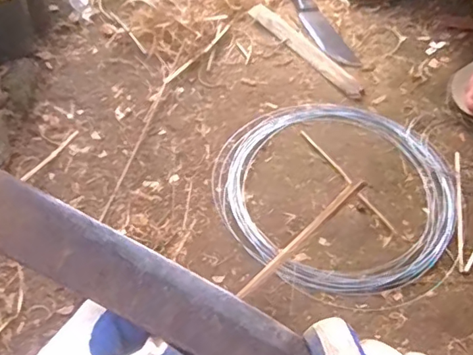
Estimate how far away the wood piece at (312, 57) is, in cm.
102.6
